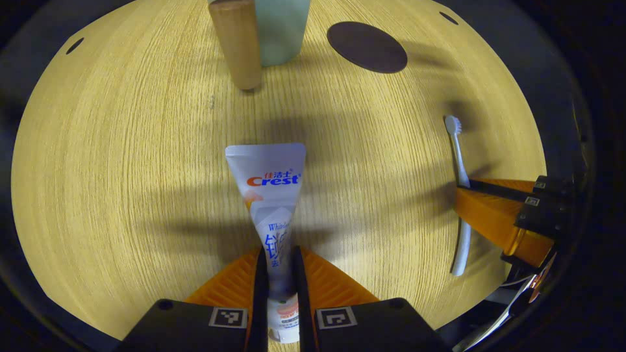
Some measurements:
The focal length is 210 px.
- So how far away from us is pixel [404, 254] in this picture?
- 169 mm
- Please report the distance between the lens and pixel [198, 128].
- 146 mm
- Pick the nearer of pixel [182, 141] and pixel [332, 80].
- pixel [182, 141]
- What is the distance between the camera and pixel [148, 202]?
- 131 mm
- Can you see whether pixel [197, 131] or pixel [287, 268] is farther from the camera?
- pixel [197, 131]
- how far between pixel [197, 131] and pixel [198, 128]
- 3 mm
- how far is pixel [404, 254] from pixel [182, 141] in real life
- 225 mm
